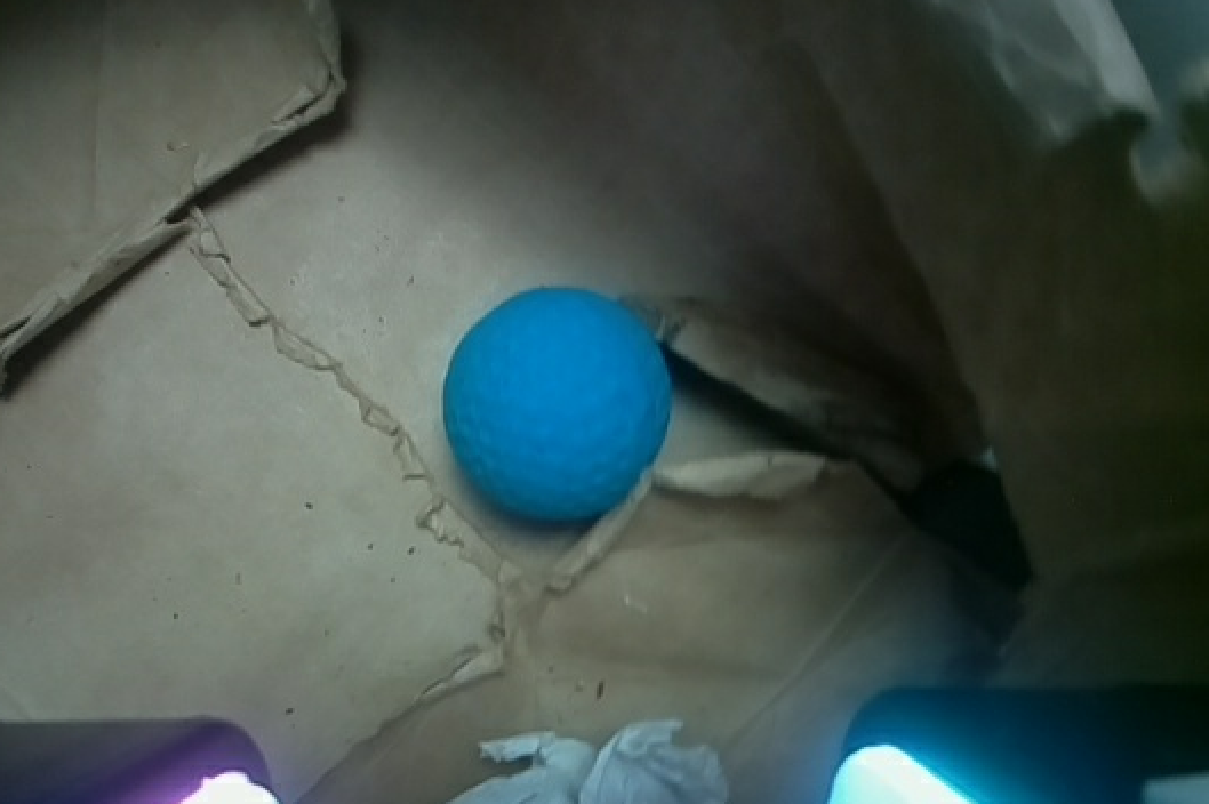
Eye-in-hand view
the blue ball physical width: 38 mm
the blue ball camera depth: 117 mm
